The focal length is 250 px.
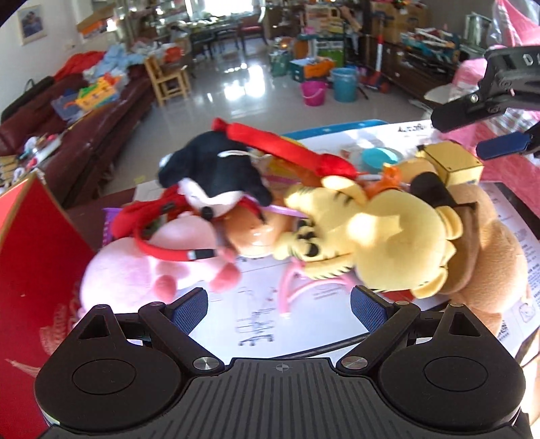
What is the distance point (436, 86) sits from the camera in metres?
1.284

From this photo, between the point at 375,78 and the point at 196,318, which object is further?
the point at 375,78

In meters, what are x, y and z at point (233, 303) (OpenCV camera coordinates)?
(-0.061, 0.096, 0.308)

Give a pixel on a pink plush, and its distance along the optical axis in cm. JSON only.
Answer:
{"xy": [135, 266], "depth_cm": 22.9}

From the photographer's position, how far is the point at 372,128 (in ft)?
1.700

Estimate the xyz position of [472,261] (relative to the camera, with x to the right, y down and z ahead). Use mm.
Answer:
(209, 37, 215)

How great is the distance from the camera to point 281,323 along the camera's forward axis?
0.940 feet

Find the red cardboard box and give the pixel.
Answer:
(30,257)

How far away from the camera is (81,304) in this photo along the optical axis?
11.22 inches

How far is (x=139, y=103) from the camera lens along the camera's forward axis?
1.780m

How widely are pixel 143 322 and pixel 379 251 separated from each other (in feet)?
0.681

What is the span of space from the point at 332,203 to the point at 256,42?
5.320 metres

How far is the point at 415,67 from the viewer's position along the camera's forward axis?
1413 mm

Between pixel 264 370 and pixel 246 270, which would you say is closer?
pixel 264 370

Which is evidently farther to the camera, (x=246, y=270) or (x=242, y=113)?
(x=242, y=113)

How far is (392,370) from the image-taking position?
0.175 feet

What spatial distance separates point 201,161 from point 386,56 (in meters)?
2.162

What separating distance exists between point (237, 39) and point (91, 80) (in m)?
3.389

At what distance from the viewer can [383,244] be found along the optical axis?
22.4cm

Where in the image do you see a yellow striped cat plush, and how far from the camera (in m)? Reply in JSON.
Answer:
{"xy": [367, 232], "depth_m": 0.232}

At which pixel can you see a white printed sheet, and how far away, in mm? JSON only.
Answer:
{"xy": [256, 321], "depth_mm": 291}
